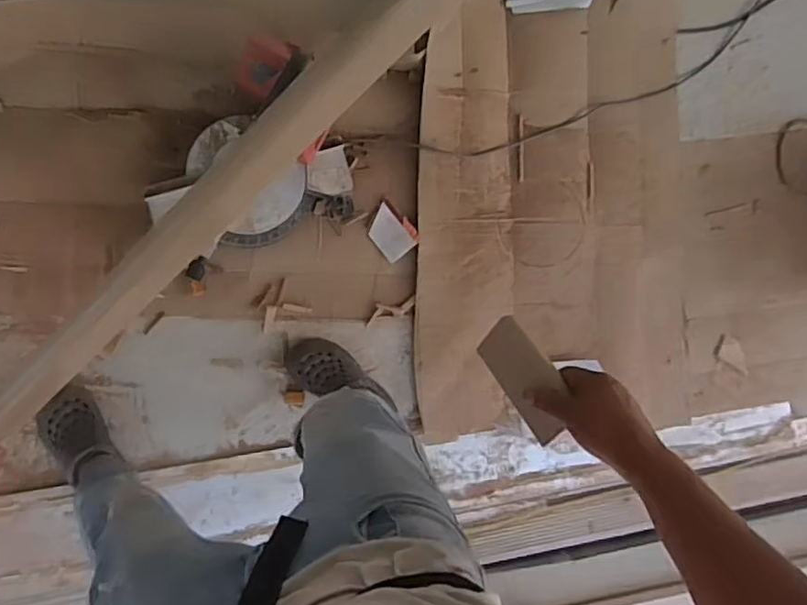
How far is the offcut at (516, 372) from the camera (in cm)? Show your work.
Endpoints: (493, 325), (565, 430)
Real span ~ 13.7 cm
Apparent span = sqrt((565 - 493)**2 + (430 - 325)**2) = 127 px
Focal length ~ 620 px
Distance = focal length * real span / apparent span = 620 * 13.7 / 127 = 66.9 cm
